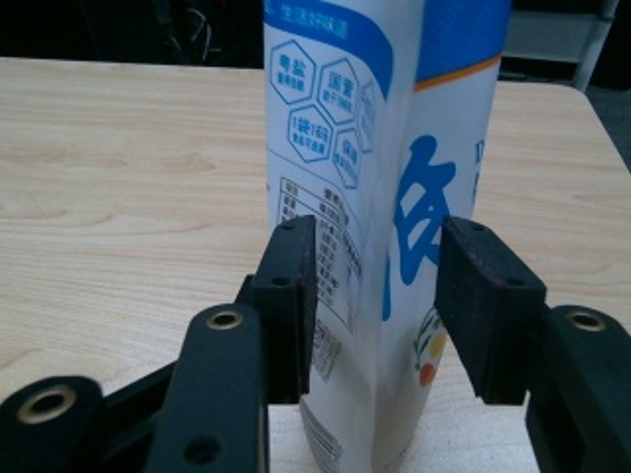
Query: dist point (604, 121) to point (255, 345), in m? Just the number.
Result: 1.790
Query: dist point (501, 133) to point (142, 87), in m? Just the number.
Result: 0.331
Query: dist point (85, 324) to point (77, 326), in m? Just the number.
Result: 0.004
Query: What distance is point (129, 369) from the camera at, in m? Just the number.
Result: 0.202
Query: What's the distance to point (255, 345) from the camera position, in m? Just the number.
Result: 0.064
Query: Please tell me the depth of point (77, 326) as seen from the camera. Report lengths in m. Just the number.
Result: 0.222
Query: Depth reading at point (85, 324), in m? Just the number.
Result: 0.222
